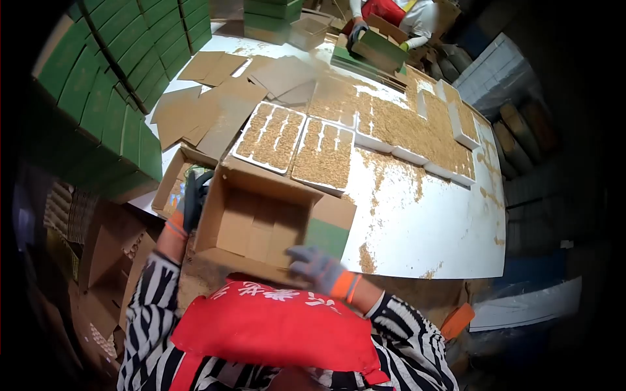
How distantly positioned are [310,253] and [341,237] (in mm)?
221

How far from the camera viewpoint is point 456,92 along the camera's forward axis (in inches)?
40.59

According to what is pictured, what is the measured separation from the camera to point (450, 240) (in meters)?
0.76

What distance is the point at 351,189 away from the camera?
720 millimetres

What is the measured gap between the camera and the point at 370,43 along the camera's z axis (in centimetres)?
76.2

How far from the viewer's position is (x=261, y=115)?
64.9 cm

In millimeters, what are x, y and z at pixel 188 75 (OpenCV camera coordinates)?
(-612, -556, 711)

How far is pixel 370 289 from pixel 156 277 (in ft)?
1.38

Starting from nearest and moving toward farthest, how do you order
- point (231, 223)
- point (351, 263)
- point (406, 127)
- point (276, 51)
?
point (231, 223) < point (351, 263) < point (406, 127) < point (276, 51)

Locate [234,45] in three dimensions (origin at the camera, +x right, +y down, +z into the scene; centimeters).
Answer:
(-43.5, -79.0, 82.5)

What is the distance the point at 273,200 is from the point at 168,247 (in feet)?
1.02

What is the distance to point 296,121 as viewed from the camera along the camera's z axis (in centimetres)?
66.8

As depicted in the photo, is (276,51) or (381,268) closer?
(381,268)

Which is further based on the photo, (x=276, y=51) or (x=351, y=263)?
(x=276, y=51)

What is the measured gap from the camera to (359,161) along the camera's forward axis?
2.479 ft

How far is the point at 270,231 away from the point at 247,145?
0.918 ft

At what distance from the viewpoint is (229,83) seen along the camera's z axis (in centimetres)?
70.6

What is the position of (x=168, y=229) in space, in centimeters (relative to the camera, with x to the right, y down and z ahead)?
(-28.5, 7.8, 31.1)

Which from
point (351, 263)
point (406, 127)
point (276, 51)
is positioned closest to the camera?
point (351, 263)

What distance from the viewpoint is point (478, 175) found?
947 mm

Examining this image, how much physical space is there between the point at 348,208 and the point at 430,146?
0.50 meters

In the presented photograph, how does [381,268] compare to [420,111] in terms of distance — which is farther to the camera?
[420,111]

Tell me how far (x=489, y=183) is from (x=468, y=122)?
0.49m
